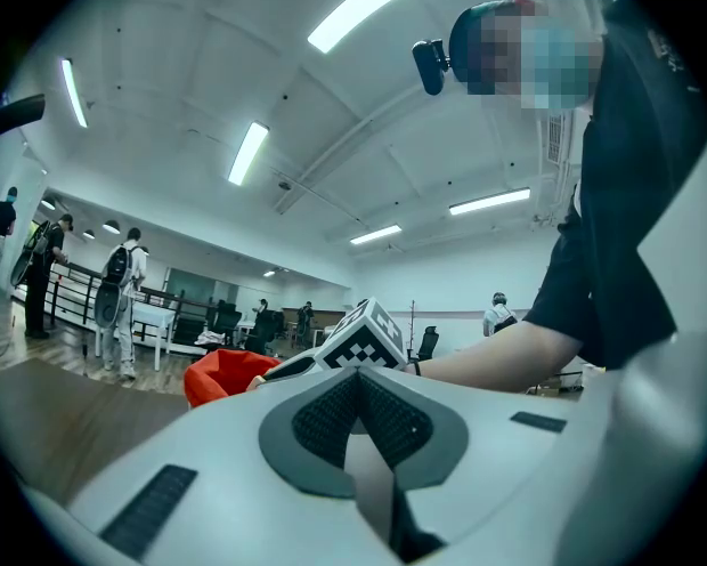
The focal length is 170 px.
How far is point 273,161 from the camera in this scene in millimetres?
2528

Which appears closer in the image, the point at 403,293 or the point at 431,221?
the point at 431,221

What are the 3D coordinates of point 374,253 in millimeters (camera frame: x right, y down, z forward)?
(627, -866, 5048)

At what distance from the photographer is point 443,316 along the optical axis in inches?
138.04

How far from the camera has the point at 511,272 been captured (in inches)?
104.74

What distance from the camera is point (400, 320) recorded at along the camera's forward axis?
4.15 metres

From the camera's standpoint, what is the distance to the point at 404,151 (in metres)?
2.11

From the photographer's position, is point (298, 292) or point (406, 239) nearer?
point (406, 239)

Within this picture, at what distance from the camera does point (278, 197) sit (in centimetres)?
340.5

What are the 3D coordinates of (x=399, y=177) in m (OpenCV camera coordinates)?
(0.788, -1.804, 2.621)

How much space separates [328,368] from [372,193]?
3.47m

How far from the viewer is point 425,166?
227.8 cm

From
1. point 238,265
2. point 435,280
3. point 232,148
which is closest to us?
point 232,148

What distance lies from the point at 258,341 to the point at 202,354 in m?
1.51

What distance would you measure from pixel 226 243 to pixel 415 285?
428.6 centimetres

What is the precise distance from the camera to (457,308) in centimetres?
329.6

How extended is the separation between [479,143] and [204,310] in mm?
7949
